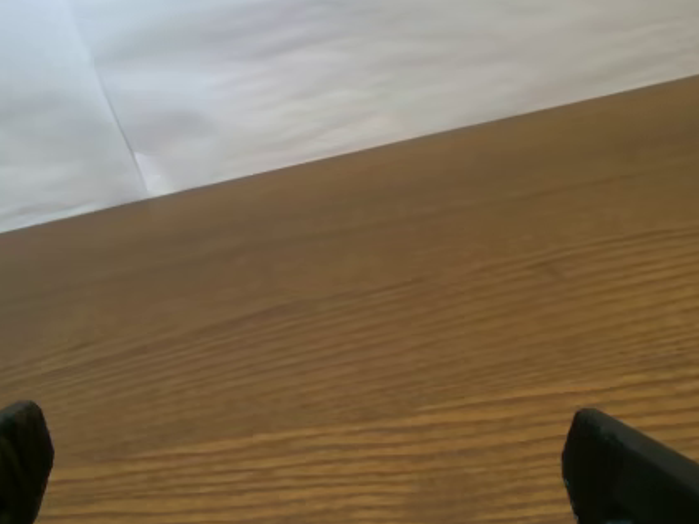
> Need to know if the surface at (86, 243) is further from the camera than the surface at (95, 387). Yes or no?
Yes
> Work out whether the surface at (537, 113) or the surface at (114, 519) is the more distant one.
surface at (537, 113)
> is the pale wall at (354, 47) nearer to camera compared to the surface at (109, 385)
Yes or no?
No
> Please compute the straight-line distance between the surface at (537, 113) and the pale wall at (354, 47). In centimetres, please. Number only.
22.0
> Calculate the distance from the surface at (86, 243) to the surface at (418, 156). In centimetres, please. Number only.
37.9
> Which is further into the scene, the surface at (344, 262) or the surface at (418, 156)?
surface at (418, 156)
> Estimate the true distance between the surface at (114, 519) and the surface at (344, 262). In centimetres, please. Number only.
25.3
